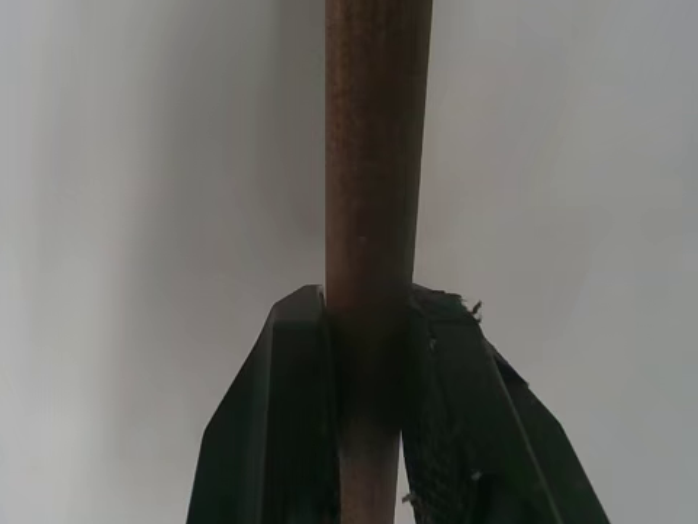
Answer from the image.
Could you estimate how far pixel (170, 196) is from the camera? I need it in cm. Format: JSON

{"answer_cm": 12}

How far do you reckon pixel (364, 246) is from pixel (58, 58)? I need it in cm. Format: JSON

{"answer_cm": 8}

Estimate how far from the lens pixel (68, 164) is. I need it in cm. Format: JSON

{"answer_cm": 12}

Which is farther out, pixel (58, 58) or pixel (364, 246)? Format: JSON

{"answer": "pixel (58, 58)"}

